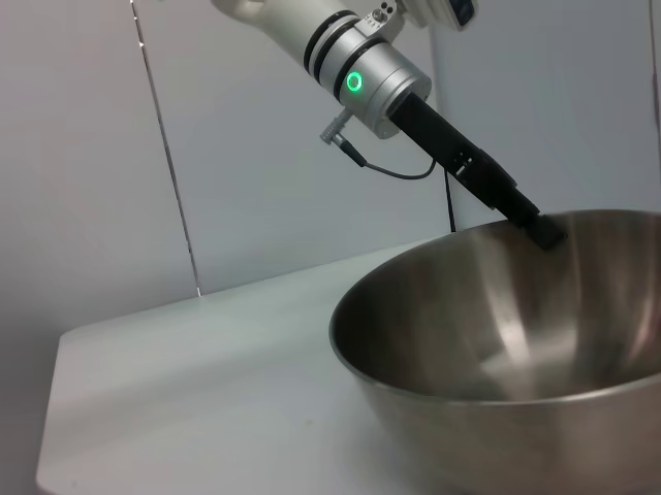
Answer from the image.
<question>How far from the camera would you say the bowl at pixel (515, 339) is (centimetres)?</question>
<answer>Its depth is about 47.3 cm.</answer>
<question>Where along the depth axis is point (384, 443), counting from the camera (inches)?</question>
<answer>The camera is 17.1 in from point (384, 443).</answer>
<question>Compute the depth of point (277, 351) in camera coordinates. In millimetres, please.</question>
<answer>Point (277, 351) sits about 641 mm away.</answer>
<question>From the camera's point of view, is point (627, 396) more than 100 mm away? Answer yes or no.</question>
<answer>Yes</answer>
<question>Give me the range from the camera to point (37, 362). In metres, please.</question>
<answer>Approximately 0.847 m.</answer>
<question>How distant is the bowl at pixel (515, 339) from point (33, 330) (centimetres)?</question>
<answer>Around 65.0 cm.</answer>
